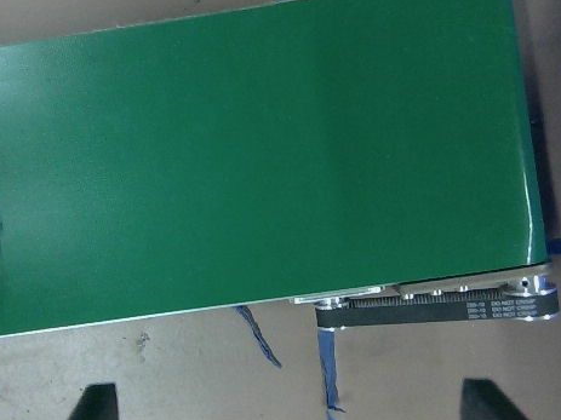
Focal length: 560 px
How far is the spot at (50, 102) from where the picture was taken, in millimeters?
286
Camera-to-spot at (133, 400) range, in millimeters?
366
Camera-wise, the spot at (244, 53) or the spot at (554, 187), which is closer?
spot at (244, 53)
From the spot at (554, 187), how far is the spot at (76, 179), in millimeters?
289
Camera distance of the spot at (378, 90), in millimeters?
291
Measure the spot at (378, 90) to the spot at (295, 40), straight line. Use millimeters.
50
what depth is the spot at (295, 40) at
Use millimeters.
287
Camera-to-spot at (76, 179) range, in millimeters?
289
